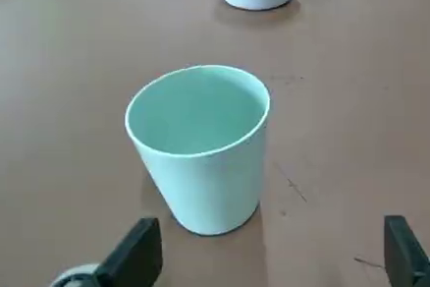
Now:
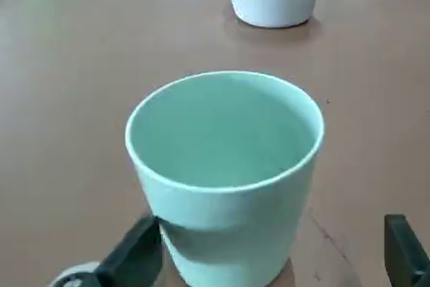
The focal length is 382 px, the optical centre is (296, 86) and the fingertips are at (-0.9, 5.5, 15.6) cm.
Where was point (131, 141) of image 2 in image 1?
[129, 126]
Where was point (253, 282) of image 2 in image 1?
[231, 221]
